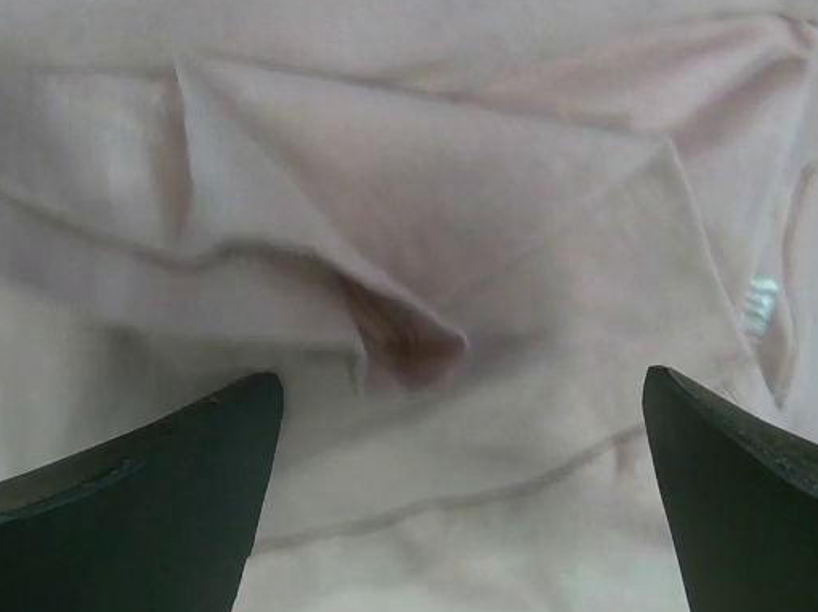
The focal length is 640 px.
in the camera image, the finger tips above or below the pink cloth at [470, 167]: below
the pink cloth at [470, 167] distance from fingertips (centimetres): 5.4
